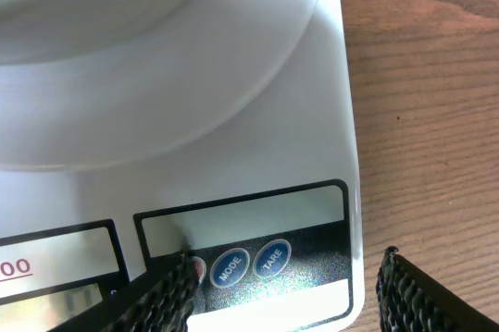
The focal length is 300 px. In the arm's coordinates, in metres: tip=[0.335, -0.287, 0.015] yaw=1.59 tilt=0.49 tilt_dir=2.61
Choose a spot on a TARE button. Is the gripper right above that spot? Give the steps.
TARE button: pixel (272, 258)
Going straight down, the gripper lands at: (280, 264)
Gap right in the picture ~ -0.003 m
Gap up in the picture ~ 0.002 m
Picture right, in the arm's axes = (cos(yaw), sin(yaw)) = (cos(1.59), sin(1.59)) = (-0.019, 1.000)
Picture up, in the arm's axes = (-sin(yaw), cos(yaw)) = (-1.000, -0.019)
Move = gap right * picture right + gap up * picture up = -0.003 * (-0.019, 1.000) + 0.002 * (-1.000, -0.019) = (-0.002, -0.003) m
Goal = tip + move = (0.335, -0.287) + (-0.002, -0.003) = (0.333, -0.290) m
Distance to move = sqrt((-0.002)**2 + (-0.003)**2) = 0.004 m
Lined up (within 0.02 m)? 0.004 < 0.02, so yes
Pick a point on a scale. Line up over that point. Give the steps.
Scale: pixel (237, 191)
Going straight down, the gripper lands at: (280, 264)
Gap right in the picture ~ -0.015 m
Gap up in the picture ~ 0.025 m
Picture right, in the arm's axes = (cos(yaw), sin(yaw)) = (cos(1.59), sin(1.59)) = (-0.019, 1.000)
Picture up, in the arm's axes = (-sin(yaw), cos(yaw)) = (-1.000, -0.019)
Move = gap right * picture right + gap up * picture up = -0.015 * (-0.019, 1.000) + 0.025 * (-1.000, -0.019) = (-0.025, -0.015) m
Goal = tip + move = (0.335, -0.287) + (-0.025, -0.015) = (0.310, -0.302) m
Distance to move = sqrt((-0.025)**2 + (-0.015)**2) = 0.029 m
Lined up to begin with (within 0.02 m)? 0.029 >= 0.02, so no
